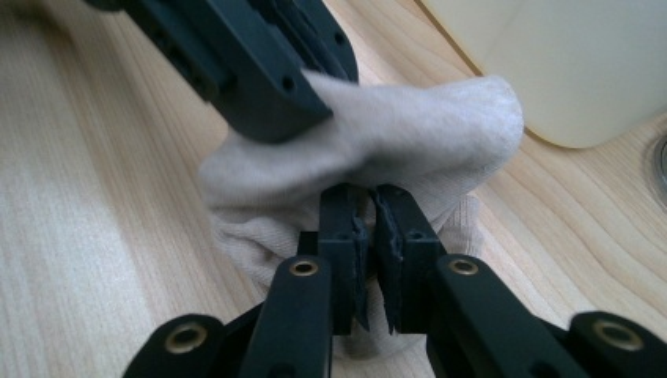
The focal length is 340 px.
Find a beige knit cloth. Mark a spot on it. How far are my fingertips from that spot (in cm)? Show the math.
Where the fingertips would meet: pixel (360, 208), depth ≈ 11.2 cm
Beige knit cloth: pixel (420, 139), depth ≈ 7.4 cm
Forward = object depth - fingertip depth = 7.4 - 11.2 = -3.8 cm
Right of the fingertips ≈ 1.0 cm
Down from the fingertips ≈ -1.7 cm
Straight-line distance = √(forward² + right² + down²) = √((-3.8)² + 1.0² + (-1.7)²) = 4.3 cm
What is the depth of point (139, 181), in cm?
11.9
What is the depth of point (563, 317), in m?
0.118
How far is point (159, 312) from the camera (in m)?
0.102
